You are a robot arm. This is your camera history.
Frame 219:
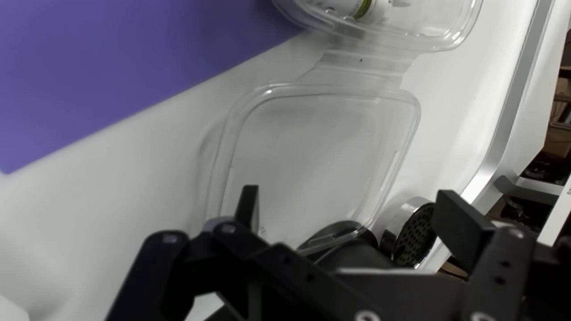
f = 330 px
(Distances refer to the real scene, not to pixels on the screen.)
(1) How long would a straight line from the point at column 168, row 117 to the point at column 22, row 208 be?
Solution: roughly 7.9 cm
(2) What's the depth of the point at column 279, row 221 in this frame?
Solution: roughly 26.0 cm
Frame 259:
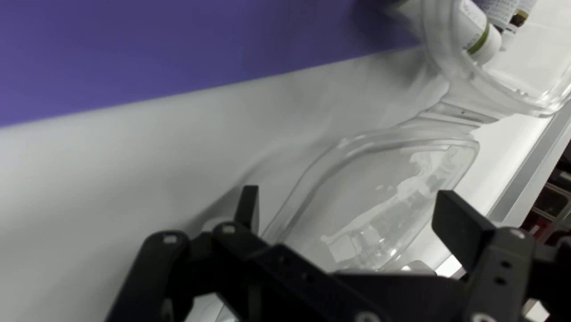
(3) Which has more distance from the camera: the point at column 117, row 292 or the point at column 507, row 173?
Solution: the point at column 507, row 173
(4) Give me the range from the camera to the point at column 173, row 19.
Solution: roughly 10.6 cm
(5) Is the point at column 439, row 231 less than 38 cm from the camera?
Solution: yep
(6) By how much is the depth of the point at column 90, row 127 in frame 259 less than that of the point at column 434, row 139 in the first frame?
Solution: 26.9 cm
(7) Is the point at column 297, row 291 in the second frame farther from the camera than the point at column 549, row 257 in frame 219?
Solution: nope
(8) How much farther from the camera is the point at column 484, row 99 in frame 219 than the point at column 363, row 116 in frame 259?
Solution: 23.7 cm
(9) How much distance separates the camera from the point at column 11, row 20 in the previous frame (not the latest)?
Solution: roughly 13.0 cm
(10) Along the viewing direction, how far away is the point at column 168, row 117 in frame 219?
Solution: roughly 18.0 cm
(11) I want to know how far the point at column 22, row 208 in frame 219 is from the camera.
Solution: roughly 15.3 cm
